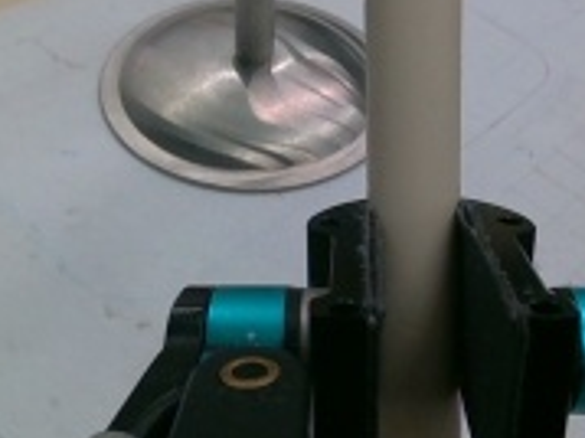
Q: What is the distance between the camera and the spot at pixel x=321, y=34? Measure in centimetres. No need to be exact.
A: Estimated at 38 cm.
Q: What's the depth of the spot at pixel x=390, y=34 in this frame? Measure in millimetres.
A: The camera is 93 mm from the spot at pixel x=390, y=34.
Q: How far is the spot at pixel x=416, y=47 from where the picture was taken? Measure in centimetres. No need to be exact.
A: The spot at pixel x=416, y=47 sits about 9 cm away.
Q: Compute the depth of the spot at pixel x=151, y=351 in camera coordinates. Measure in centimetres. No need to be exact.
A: Somewhere near 26 cm.
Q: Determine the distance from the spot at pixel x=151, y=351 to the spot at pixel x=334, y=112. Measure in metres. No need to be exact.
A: About 0.15 m.
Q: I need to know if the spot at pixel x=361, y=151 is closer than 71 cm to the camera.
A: Yes
